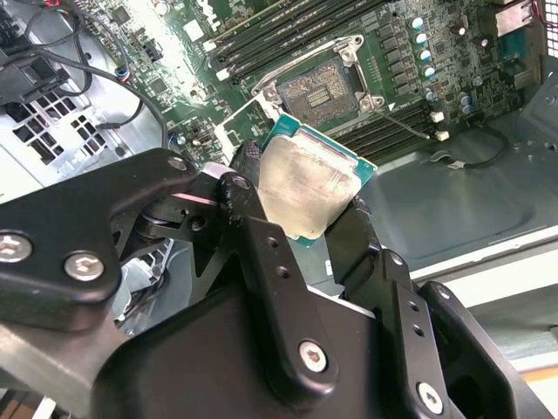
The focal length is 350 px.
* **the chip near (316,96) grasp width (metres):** 0.058
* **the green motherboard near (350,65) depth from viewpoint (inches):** 11.3
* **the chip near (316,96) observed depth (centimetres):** 30.4
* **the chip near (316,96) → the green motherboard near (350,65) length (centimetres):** 3.7
